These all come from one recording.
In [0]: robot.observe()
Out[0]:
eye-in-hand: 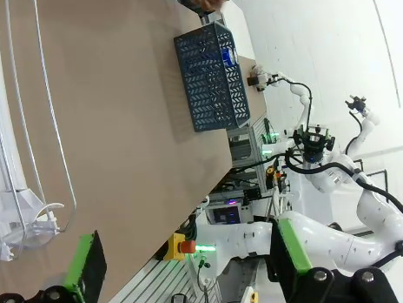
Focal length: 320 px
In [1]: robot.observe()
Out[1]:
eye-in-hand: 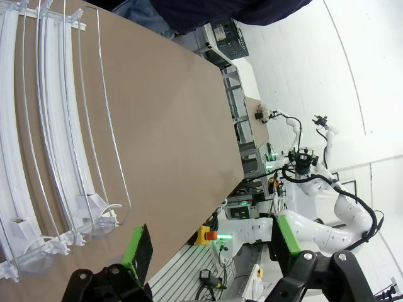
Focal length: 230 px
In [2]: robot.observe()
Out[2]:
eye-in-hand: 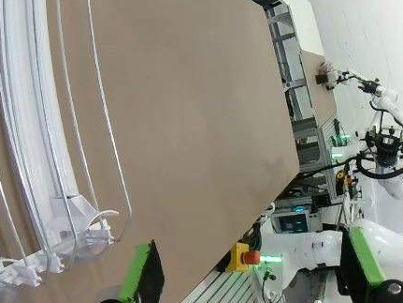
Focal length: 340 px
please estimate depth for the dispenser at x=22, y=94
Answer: 0.31 meters.
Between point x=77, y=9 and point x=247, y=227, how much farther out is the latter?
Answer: 0.33 meters.
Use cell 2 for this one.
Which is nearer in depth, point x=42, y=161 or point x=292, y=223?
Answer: Point x=42, y=161.
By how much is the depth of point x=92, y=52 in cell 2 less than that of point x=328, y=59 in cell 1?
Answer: 3.46 meters.
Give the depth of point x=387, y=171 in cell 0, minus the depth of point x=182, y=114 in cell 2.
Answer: 3.76 meters.
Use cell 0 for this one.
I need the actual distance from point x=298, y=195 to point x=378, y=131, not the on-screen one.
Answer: 2.34 meters.
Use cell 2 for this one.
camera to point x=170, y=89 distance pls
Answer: 0.55 meters.
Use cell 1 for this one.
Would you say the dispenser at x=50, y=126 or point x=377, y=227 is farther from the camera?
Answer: Point x=377, y=227.
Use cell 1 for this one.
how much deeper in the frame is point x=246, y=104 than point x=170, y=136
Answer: 1.93 meters.
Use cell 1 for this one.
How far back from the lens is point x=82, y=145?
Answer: 0.33 meters.
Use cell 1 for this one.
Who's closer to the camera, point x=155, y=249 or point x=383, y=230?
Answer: Point x=155, y=249.
